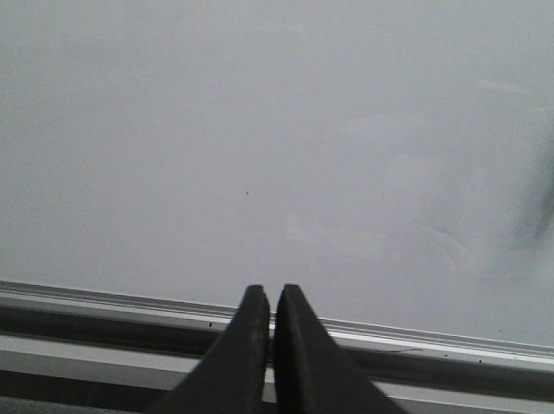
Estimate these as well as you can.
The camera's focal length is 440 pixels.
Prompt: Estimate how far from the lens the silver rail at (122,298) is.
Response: 305 millimeters

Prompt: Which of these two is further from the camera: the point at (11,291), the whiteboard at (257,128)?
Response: The point at (11,291)

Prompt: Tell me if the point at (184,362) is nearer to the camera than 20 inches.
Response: Yes

